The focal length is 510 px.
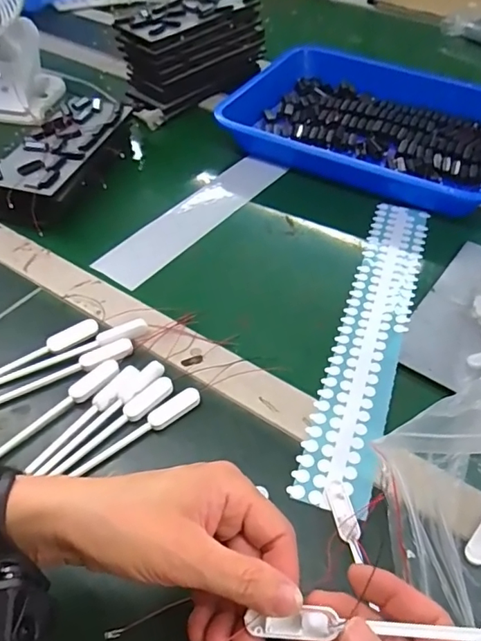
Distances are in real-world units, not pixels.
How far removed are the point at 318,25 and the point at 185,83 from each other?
0.456 metres

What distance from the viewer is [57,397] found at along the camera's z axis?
41.7 cm

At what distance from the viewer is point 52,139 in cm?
59.3

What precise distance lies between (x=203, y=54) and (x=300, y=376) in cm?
51.4

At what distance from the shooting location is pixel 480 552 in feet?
1.044

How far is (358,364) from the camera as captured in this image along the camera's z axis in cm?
43.6

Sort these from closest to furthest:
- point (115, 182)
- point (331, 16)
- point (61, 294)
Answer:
point (61, 294) → point (115, 182) → point (331, 16)

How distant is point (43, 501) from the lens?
0.822 feet

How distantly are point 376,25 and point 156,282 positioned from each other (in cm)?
78.1

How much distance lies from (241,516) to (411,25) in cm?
100.3

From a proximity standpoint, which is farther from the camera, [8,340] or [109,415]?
[8,340]

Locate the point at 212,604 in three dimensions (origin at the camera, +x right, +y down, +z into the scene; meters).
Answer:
(-0.015, 0.152, 0.263)

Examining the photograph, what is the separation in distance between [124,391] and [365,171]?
369 millimetres

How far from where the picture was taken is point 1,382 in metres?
0.430

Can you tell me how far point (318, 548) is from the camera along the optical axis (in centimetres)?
33.6

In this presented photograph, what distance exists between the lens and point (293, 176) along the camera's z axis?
2.112 ft

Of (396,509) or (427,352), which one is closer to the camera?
(396,509)

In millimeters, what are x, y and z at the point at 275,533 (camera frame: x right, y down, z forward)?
(18, 110, 254)

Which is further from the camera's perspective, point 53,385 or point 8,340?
point 8,340

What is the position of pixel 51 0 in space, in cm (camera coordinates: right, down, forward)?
(-35.0, -59.4, 100.8)

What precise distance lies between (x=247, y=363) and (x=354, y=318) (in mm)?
118

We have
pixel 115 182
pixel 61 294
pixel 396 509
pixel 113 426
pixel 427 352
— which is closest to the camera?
pixel 396 509

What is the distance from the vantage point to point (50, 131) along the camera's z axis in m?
0.600
